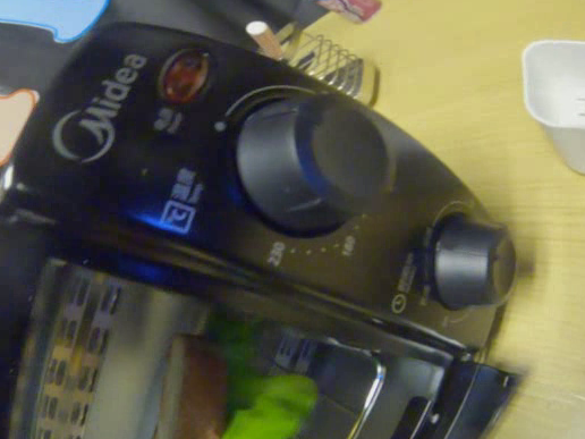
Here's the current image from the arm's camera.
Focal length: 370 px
What is the true 3D distance from point (28,67) to the smaller knob at (469,262)?
Answer:
26.7 in
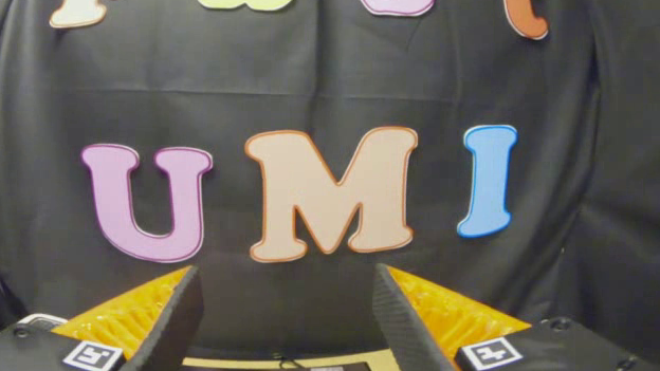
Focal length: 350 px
What is the true 3D distance from point (486,30) to point (234,257)?
Answer:
34.4 in
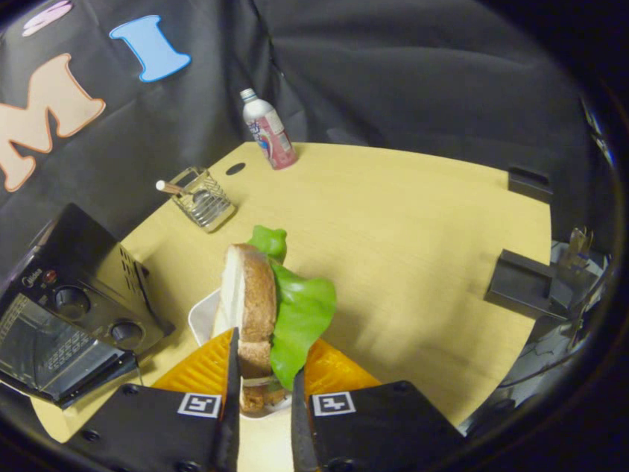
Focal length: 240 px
What is the true 3D distance from the toaster oven at (68,321) to the sandwich at (262,313)?
Answer:
8.2 in
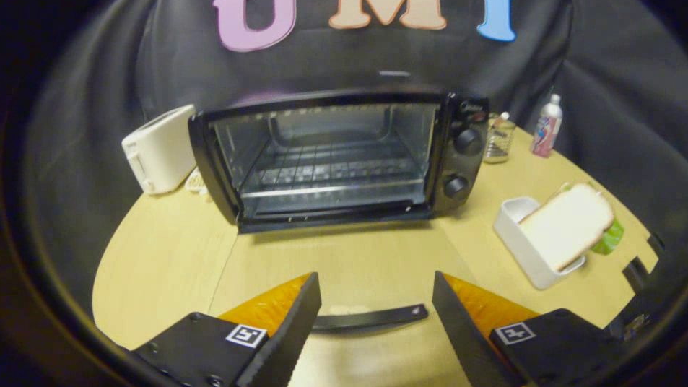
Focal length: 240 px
What is the true 3D distance from the coloured label at (547,125) to point (486,238)?
Answer:
17.9 in
